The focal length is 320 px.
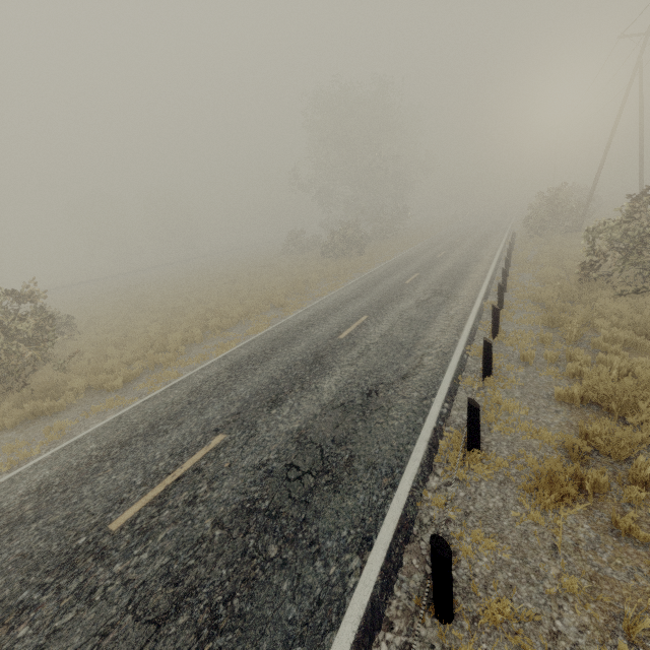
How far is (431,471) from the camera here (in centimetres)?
522

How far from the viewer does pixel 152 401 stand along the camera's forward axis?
855 centimetres

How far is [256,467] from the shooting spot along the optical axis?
554 centimetres

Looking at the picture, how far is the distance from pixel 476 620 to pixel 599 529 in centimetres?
203

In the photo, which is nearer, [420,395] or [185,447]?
[185,447]

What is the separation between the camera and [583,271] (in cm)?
1147

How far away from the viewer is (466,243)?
26.7m

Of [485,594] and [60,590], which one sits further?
[60,590]

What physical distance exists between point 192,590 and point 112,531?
1778mm

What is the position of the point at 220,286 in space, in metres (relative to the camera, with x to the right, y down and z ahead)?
(-7.46, -2.73, 23.30)

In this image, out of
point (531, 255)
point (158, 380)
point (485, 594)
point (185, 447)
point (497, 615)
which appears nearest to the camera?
point (497, 615)

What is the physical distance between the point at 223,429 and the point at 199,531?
2.35 m

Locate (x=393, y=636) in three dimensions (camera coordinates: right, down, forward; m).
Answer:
(0.70, 3.17, 3.31)

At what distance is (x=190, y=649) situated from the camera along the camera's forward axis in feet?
10.8

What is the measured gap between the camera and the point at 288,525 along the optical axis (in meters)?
4.46

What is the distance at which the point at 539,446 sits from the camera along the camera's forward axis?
535 cm

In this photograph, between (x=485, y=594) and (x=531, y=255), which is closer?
(x=485, y=594)

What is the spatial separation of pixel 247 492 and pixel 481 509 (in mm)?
3441

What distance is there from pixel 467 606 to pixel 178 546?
3593mm

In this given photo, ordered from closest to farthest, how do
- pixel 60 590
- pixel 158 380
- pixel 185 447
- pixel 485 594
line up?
pixel 485 594
pixel 60 590
pixel 185 447
pixel 158 380

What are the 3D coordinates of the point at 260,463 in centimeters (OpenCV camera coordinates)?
(-112, 240, 562)

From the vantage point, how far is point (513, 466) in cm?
514

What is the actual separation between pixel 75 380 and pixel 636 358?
1555cm
